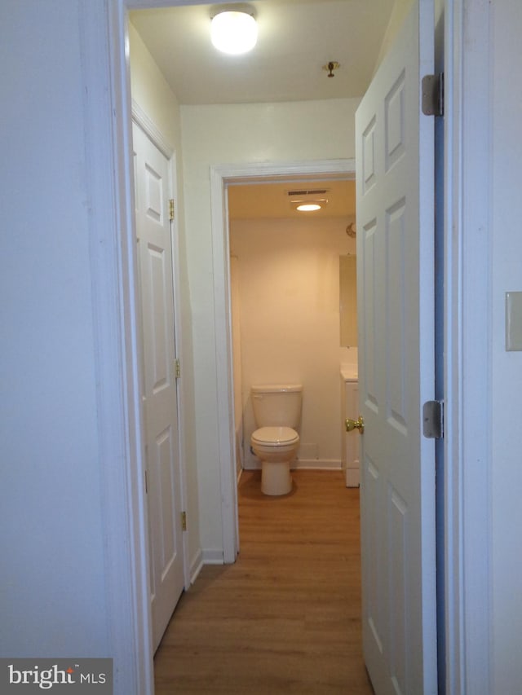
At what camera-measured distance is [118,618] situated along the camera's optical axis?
1.04 m

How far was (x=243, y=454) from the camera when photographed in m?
4.26

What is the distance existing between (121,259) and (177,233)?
4.47ft

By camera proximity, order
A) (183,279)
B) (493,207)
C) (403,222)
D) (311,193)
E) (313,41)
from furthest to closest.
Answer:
(311,193) > (183,279) > (313,41) > (403,222) > (493,207)

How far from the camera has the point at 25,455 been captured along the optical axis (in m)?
1.05

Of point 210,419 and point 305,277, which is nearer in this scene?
point 210,419

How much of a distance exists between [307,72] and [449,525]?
1.98 m

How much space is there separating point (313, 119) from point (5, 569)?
234 cm

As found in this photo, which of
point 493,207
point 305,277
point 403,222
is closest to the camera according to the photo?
point 493,207

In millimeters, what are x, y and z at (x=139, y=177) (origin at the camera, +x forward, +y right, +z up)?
(1839, -477, 672)

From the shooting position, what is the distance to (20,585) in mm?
1067

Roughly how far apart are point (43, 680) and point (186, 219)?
2.05 meters

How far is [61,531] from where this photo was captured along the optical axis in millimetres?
1049

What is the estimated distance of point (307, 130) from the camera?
244 cm

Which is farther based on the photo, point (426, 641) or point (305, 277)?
point (305, 277)

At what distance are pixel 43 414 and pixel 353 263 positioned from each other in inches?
138

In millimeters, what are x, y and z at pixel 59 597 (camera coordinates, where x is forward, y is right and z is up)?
(1060, -456, -568)

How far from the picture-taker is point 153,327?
195 centimetres

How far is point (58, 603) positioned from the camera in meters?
1.06

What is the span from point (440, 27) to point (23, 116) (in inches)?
37.2

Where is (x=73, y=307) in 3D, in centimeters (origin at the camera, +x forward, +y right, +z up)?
(102, -41, 9)

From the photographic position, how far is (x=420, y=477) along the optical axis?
1076 mm

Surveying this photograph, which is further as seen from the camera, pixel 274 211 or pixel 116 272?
pixel 274 211
